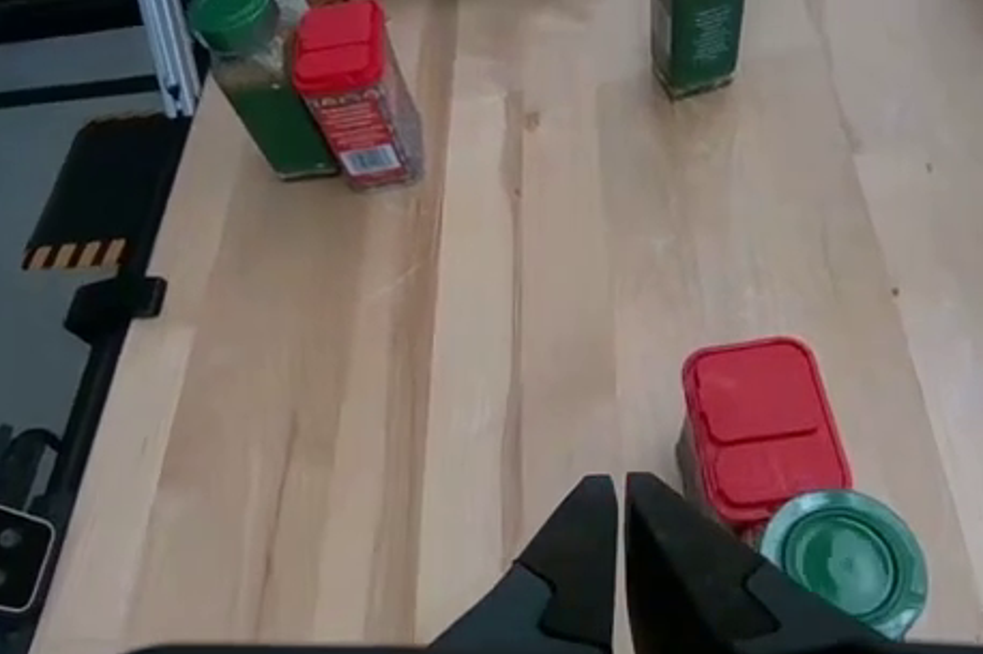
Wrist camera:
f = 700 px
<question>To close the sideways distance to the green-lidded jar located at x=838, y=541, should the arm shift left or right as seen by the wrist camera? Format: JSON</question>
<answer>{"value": "right"}</answer>
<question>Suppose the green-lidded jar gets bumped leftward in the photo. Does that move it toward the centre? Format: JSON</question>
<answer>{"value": "yes"}</answer>
